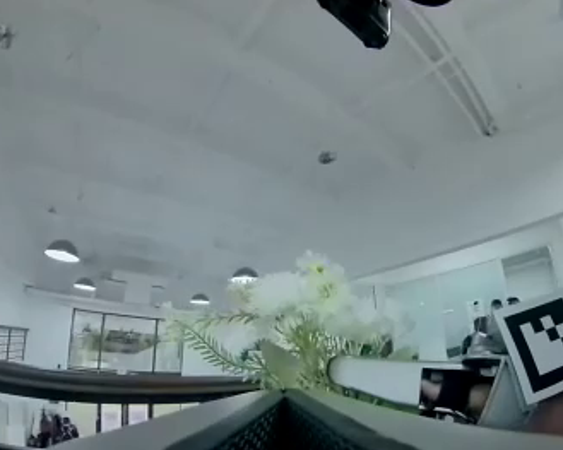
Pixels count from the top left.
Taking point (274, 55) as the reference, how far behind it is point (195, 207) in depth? 236cm
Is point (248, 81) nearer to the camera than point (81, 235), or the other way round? point (248, 81)
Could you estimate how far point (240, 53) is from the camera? 232cm
